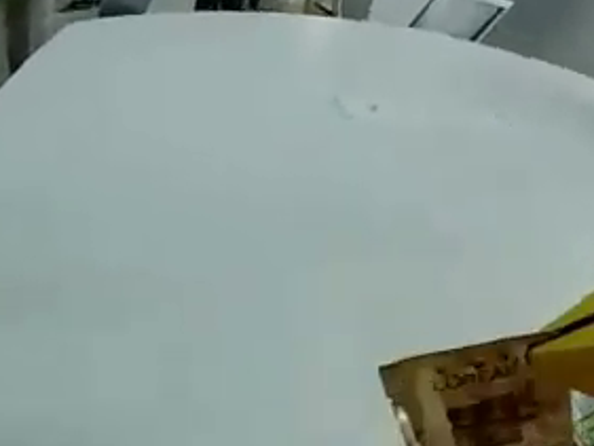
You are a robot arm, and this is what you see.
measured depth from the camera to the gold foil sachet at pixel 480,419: 12.4 cm
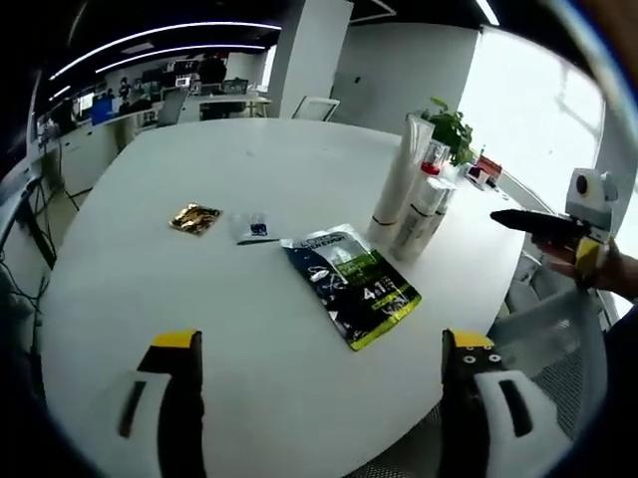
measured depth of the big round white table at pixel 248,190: 35.4 cm
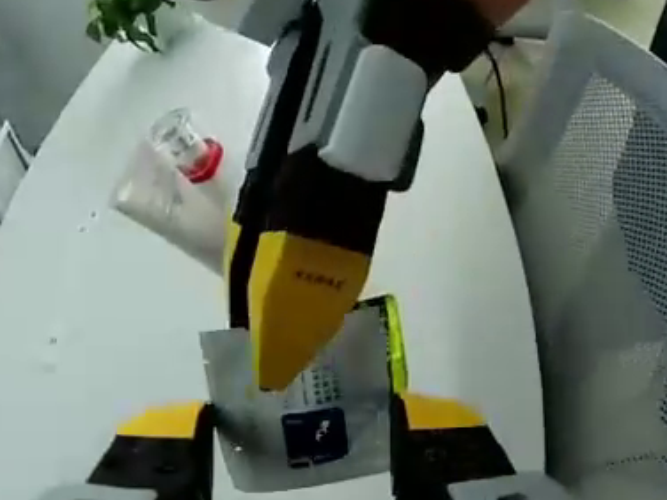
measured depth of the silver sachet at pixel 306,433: 11.8 cm
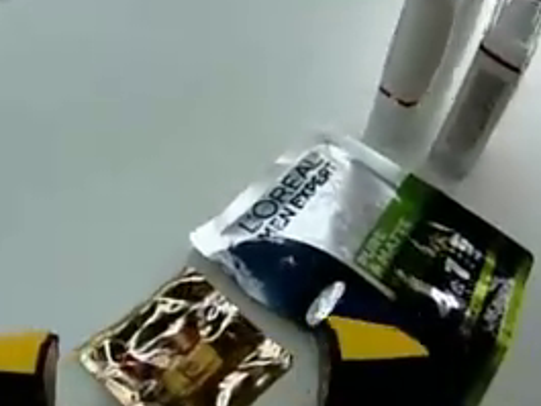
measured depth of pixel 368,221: 21.7 cm
